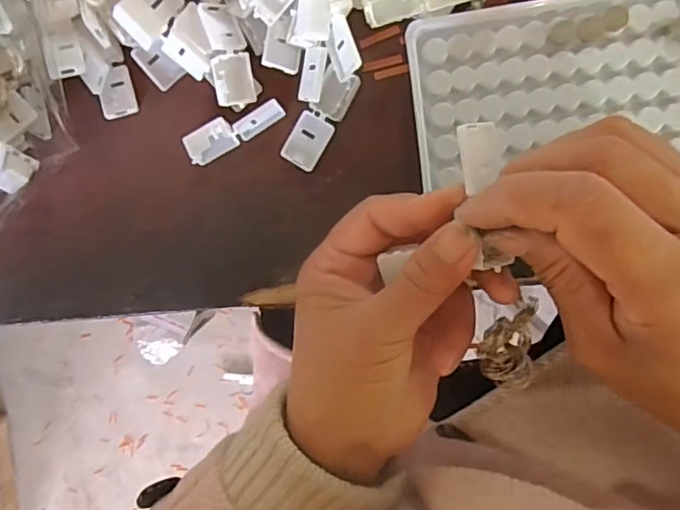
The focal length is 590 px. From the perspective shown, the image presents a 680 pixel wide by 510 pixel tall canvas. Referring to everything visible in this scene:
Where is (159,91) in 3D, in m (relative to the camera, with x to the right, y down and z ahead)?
(-0.103, -0.093, 0.327)

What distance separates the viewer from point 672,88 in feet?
0.932

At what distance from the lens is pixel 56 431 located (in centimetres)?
110.3

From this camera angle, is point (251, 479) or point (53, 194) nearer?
point (251, 479)

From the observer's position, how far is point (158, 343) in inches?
42.13

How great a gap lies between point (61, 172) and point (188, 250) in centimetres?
8.9

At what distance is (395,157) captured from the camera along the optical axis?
12.63 inches

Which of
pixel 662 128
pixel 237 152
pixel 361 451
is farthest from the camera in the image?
pixel 237 152

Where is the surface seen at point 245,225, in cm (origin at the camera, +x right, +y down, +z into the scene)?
(-5.3, -1.7, 32.6)

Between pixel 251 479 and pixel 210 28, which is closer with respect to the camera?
pixel 251 479

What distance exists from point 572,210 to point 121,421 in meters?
1.083

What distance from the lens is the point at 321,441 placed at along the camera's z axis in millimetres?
247

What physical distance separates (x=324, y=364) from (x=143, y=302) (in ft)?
0.462

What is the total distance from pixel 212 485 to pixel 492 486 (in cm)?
13.1

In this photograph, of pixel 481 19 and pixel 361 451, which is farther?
pixel 481 19

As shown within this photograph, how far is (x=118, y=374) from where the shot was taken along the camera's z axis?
1.095 meters

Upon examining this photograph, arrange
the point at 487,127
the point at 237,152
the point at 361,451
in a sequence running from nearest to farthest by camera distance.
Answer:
the point at 487,127, the point at 361,451, the point at 237,152

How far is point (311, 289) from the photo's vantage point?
25.6cm

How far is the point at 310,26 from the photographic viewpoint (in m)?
0.290

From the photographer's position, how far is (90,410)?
1.098m

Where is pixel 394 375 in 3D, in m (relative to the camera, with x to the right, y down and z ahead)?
(0.022, 0.048, 0.238)

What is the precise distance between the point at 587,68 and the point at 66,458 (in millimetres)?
1122

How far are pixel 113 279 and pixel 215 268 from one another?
0.065 m
